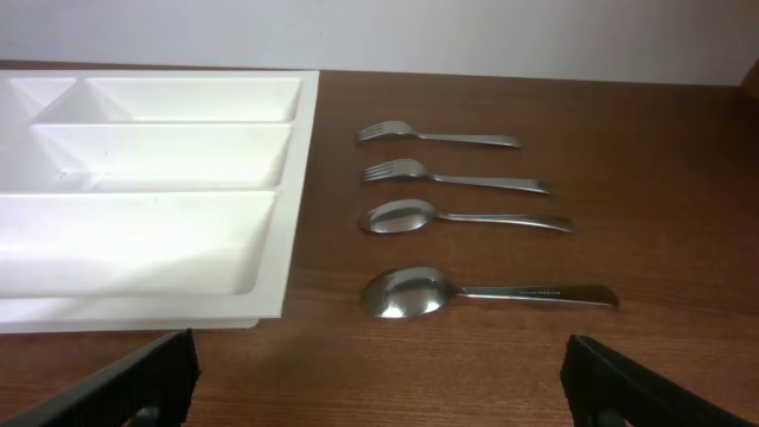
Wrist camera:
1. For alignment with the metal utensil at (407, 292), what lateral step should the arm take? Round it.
Close to 0.02 m right.
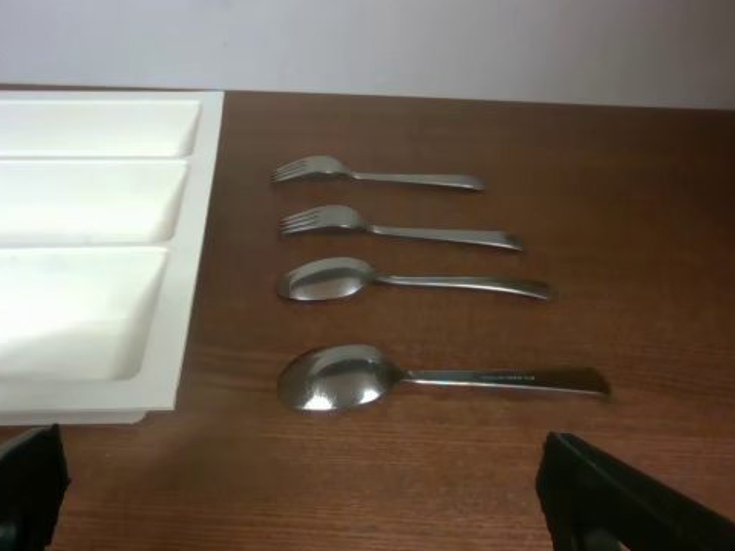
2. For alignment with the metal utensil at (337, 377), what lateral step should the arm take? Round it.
Close to 0.02 m right.
